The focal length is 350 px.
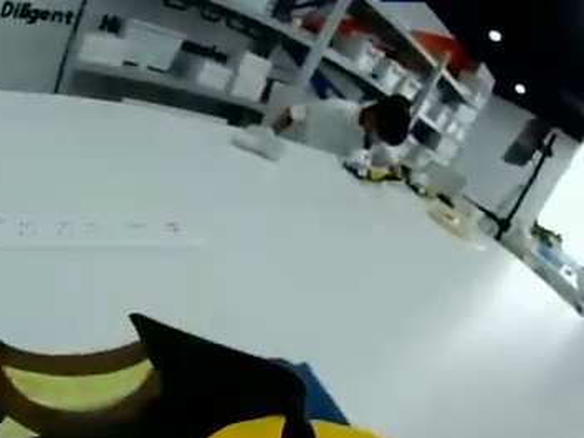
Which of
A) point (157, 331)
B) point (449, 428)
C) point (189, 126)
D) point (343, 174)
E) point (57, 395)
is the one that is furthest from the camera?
point (343, 174)

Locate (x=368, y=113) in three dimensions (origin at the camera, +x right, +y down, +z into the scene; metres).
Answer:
(0.373, -0.534, 1.671)

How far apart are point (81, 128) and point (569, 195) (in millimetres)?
5822

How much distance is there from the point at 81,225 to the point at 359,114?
1.58 m

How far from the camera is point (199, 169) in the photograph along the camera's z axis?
59.0 centimetres

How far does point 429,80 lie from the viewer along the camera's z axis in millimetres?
3217

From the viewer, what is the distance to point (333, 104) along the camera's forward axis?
1677 mm

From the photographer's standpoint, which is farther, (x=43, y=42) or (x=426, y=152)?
(x=426, y=152)

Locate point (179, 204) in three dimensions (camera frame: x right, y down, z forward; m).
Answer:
(-0.147, -0.022, 0.444)

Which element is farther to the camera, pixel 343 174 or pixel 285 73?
pixel 285 73

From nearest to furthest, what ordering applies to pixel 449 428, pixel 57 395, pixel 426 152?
pixel 57 395
pixel 449 428
pixel 426 152

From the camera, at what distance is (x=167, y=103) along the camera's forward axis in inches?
93.02

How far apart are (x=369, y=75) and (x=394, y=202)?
7.046 ft

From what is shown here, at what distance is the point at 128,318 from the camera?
0.790ft

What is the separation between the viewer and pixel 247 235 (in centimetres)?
45.0

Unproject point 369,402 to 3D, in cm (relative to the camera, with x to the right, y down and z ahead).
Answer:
(6.8, 15.8, 26.9)

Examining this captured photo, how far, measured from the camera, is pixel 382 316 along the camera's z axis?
0.41 metres

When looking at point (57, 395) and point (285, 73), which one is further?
point (285, 73)

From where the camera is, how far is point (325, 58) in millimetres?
2909

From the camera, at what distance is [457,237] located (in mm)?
1117

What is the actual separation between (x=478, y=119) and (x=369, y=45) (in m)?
3.23

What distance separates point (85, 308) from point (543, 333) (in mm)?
928

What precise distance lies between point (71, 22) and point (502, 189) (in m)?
5.34
